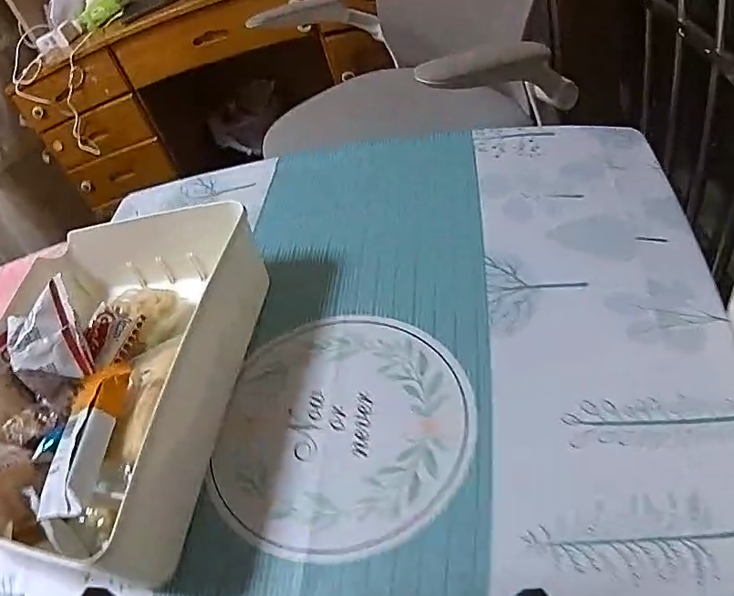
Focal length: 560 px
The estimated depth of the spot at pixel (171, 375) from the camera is 13.5 in.
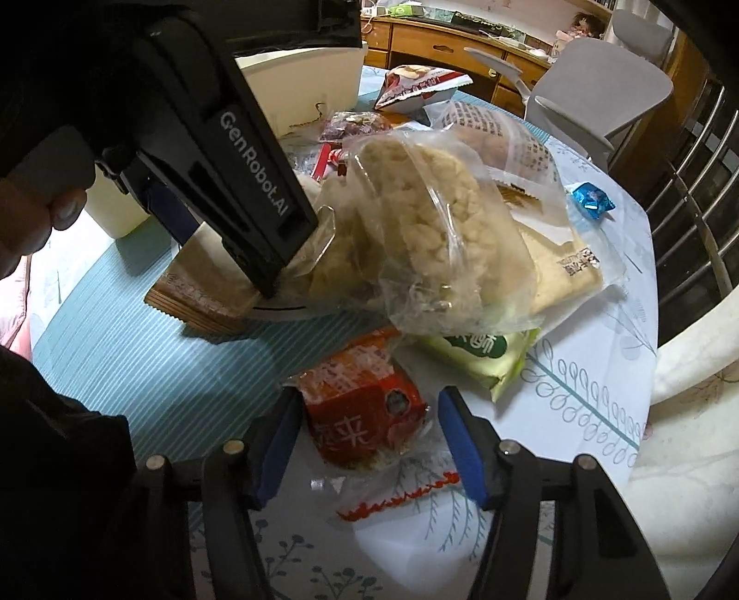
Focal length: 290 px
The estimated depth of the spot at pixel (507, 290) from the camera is 4.5 in.
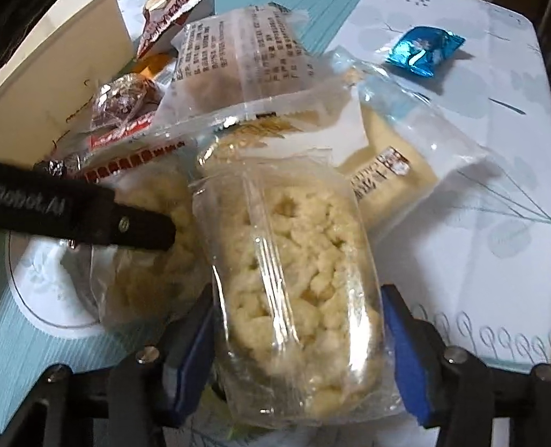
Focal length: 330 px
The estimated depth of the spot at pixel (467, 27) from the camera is 9.4 in.
